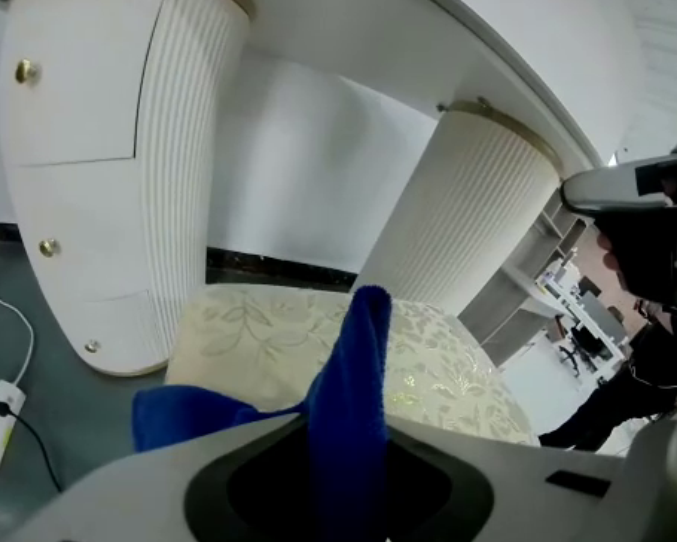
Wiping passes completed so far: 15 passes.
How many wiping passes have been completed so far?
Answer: 15 passes.
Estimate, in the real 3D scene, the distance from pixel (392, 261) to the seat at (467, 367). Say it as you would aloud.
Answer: Three hundred twenty millimetres
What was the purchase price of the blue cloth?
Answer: The price of the cloth cannot be determined from the photo.
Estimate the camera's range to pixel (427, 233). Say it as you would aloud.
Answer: Four hundred thirty-three millimetres
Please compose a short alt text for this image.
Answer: A blue cloth held by a gripper over a floral-patterned seat beside white furniture.
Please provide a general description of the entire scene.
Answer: A dark blue cloth is held above a cream seat with a leafy floral pattern, which stands before a white desk or dressing table with drawers and ribbed supports. On the left, a white power strip lies on a dark floor. On the right, part of a person in dark clothing can be seen, with an office-like area in the background.
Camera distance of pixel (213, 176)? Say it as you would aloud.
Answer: Six hundred forty-three millimetres
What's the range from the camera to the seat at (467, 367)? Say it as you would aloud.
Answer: Two hundred millimetres
